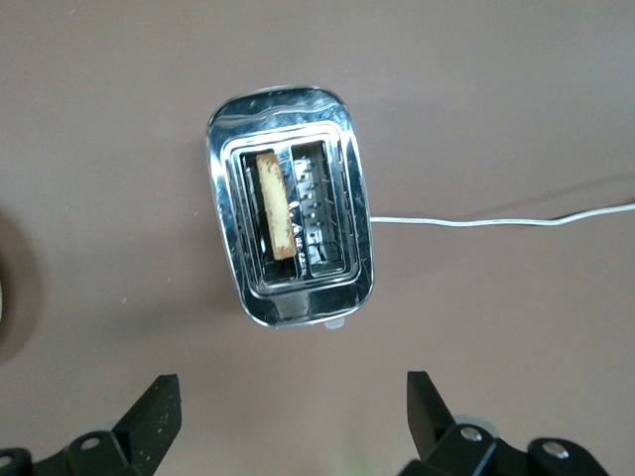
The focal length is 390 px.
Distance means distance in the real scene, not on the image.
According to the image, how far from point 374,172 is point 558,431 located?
581 mm

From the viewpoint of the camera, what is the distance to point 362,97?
1.812ft

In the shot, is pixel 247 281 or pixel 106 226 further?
pixel 106 226

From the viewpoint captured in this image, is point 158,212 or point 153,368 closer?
point 158,212

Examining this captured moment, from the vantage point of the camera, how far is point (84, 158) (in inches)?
21.01

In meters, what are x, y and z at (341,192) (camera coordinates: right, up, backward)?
(0.023, 0.048, -0.395)

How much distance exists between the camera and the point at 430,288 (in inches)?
24.23

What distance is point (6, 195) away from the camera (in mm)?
533

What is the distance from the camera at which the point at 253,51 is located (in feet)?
1.733

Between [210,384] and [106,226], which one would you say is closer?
[106,226]

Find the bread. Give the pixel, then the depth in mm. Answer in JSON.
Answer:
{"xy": [276, 202], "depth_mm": 385}

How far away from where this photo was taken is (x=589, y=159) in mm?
599

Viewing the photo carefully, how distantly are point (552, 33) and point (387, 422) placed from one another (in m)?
0.665

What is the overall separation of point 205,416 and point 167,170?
0.397 m

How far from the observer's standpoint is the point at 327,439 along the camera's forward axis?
650 millimetres

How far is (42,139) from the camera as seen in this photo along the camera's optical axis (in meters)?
0.524

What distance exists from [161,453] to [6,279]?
58.6 cm

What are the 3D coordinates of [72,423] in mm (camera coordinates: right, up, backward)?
(-391, -292, -603)
